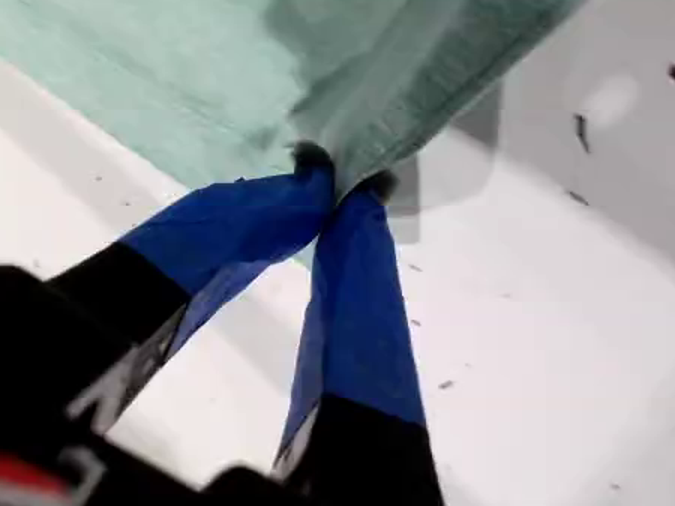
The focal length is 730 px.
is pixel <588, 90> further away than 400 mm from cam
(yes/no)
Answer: no
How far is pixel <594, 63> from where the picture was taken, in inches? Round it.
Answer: about 7 in
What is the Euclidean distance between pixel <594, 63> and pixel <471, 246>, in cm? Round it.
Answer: about 7 cm
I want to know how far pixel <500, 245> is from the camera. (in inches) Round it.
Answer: about 9 in
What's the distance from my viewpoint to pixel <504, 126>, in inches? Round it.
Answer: about 8 in
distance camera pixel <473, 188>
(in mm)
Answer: about 219 mm
